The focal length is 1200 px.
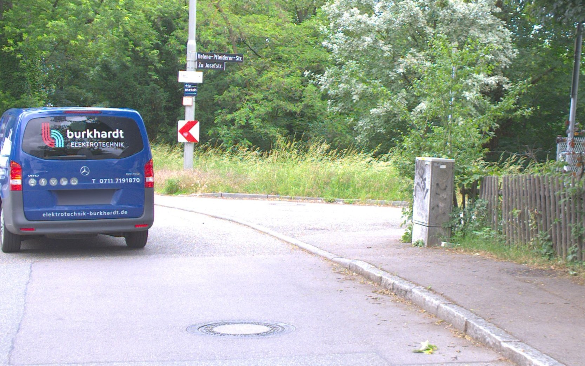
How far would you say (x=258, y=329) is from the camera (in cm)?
934

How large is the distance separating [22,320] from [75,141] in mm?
4961

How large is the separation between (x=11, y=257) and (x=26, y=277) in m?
2.14

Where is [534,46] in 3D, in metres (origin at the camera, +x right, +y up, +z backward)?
(7.60, 4.25, -37.80)

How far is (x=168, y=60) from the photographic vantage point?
38467 mm

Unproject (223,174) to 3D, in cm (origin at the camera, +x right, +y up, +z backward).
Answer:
(-156, 19, -2689)

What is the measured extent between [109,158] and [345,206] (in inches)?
373

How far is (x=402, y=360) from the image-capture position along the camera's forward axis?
7937 mm

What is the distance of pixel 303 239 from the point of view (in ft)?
54.3

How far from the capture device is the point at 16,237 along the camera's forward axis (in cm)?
1497

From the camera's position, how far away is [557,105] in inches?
1489

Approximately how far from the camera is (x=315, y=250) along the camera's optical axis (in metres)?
15.4

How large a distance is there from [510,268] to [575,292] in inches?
66.3

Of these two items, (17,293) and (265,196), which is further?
(265,196)

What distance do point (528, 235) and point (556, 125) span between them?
24.7m

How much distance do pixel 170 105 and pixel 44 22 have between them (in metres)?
4.54

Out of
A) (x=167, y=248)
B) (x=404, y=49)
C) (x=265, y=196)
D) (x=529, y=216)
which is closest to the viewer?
(x=529, y=216)

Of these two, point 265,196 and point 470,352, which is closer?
point 470,352

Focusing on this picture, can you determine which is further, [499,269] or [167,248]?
[167,248]

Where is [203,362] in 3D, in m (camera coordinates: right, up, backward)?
(-0.60, -1.20, -8.12)

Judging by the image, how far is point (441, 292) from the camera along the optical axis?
10412mm

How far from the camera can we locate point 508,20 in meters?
31.1

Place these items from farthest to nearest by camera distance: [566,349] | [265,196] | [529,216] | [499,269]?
[265,196] → [529,216] → [499,269] → [566,349]
